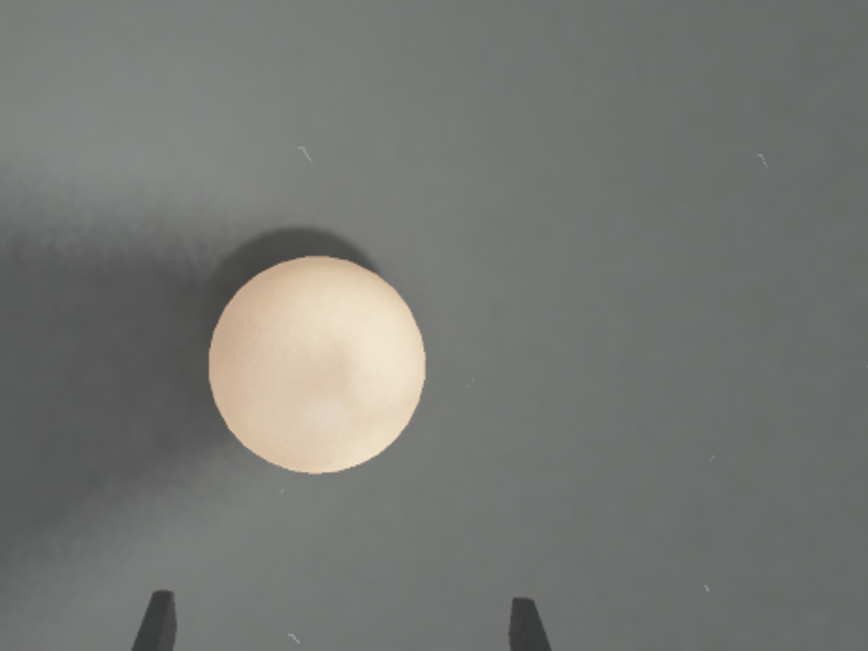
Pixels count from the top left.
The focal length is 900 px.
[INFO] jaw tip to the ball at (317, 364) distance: 8.7 cm
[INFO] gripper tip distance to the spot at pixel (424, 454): 15.9 cm
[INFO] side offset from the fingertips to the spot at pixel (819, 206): right 15.8 cm
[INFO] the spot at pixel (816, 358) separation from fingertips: 25.4 cm
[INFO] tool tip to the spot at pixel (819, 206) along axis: 19.5 cm
